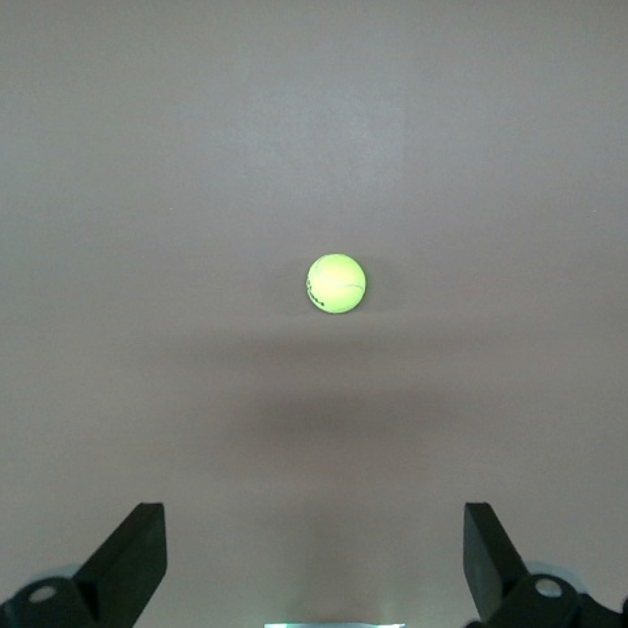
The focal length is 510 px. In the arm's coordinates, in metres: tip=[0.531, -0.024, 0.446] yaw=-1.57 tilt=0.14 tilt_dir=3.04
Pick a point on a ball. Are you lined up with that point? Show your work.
Ball: pixel (336, 284)
Where the gripper would land: (343, 296)
Gap right in the picture ≈ -0.007 m
Gap up in the picture ≈ 0.013 m
Picture right, in the arm's axes = (cos(yaw), sin(yaw)) = (cos(-1.57), sin(-1.57)) = (0.001, -1.000)
Picture up, in the arm's axes = (-sin(yaw), cos(yaw)) = (1.000, 0.001)
Move = gap right · picture right + gap up · picture up = -0.007 · (0.001, -1.000) + 0.013 · (1.000, 0.001) = (0.013, 0.007) m
Goal = tip + move = (0.531, -0.024) + (0.013, 0.007) = (0.544, -0.017) m
Length of the move = √(0.013² + 0.007²) = 0.015 m
Lined up (within 0.02 m)? 0.015 < 0.02, so yes
